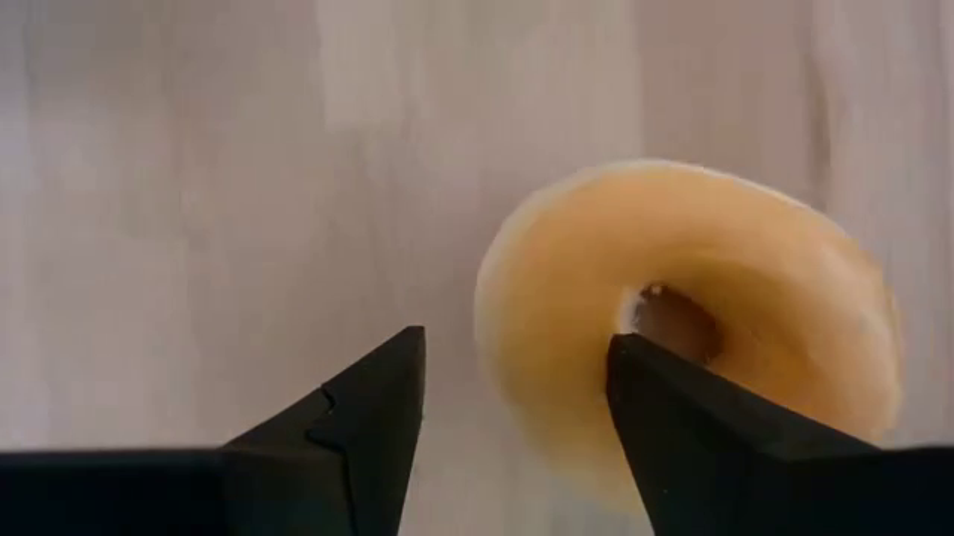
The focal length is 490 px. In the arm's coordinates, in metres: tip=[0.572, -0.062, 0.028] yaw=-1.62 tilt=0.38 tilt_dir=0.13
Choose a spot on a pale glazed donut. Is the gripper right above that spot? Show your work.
Pale glazed donut: pixel (701, 300)
Going straight down, the gripper lands at: (520, 347)
Offset right in the image ≈ 0.042 m
Offset up in the image ≈ 0.011 m
Image right, in the arm's axes = (cos(yaw), sin(yaw)) = (cos(-1.62), sin(-1.62)) = (-0.049, -0.999)
Image up, in the arm's axes = (-sin(yaw), cos(yaw)) = (0.999, -0.049)
Move = offset right × image right + offset up × image up = 0.042 × (-0.049, -0.999) + 0.011 × (0.999, -0.049) = (0.009, -0.042) m
Goal = tip + move = (0.572, -0.062) + (0.009, -0.042) = (0.581, -0.104) m
Distance to move = √(0.009² + (-0.042)²) = 0.043 m
Lined up (within 0.02 m)? 0.043 ≥ 0.02, so no
